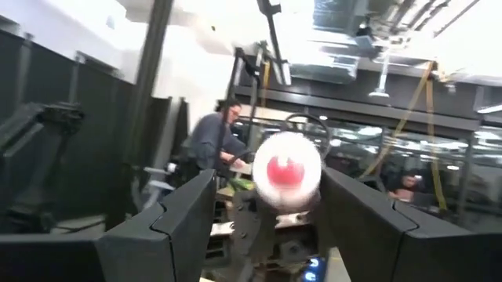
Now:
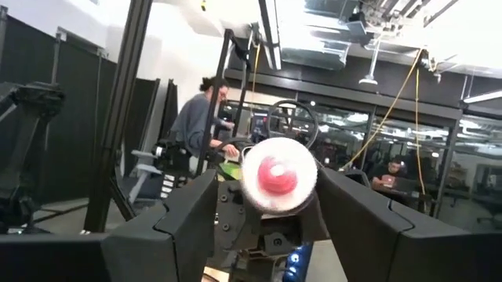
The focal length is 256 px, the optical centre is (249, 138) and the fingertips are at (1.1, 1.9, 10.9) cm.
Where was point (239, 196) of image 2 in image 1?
[254, 203]
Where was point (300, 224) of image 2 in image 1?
[315, 233]
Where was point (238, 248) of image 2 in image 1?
[255, 259]
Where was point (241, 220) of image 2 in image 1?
[257, 227]
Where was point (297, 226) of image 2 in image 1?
[313, 235]
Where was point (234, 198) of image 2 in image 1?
[249, 206]
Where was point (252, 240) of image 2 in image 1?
[267, 246]
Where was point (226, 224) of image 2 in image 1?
[242, 231]
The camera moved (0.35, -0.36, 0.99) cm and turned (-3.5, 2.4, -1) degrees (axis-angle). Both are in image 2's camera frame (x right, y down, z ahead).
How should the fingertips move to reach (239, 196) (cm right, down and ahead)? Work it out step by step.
Same point in image 1: (254, 203)
Lens distortion: small
Corrected for the turn = (254, 203) rotated by (3.5, -2.4, 1) degrees = (242, 187)
Shift in y = 187 - 196 = -9 px, too small to triangulate
Depth ≈ 21.1 cm
Right of the camera = (x - centre x) * depth / focal length = (239 - 249) * 21.1 / 256 = -0.8 cm
Down from the camera = (y - centre y) * depth / focal length = (196 - 138) * 21.1 / 256 = 4.8 cm
Offset = (right, down, depth) - fingertips = (-0.8, 4.8, 21.1) - (1.1, 1.9, 10.9) = (-1.9, 2.9, 10.2) cm
Between the fingers? no
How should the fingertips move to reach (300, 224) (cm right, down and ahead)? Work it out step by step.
Same point in image 1: (315, 233)
Lens distortion: small
Corrected for the turn = (315, 233) rotated by (3.5, -2.4, 1) degrees = (301, 216)
Shift in y = 216 - 224 = -8 px, too small to triangulate
Depth ≈ 21.1 cm
Right of the camera = (x - centre x) * depth / focal length = (300 - 249) * 21.1 / 256 = 4.2 cm
Down from the camera = (y - centre y) * depth / focal length = (224 - 138) * 21.1 / 256 = 7.1 cm
Offset = (right, down, depth) - fingertips = (4.2, 7.1, 21.1) - (1.1, 1.9, 10.9) = (3.1, 5.2, 10.2) cm
Between the fingers? no
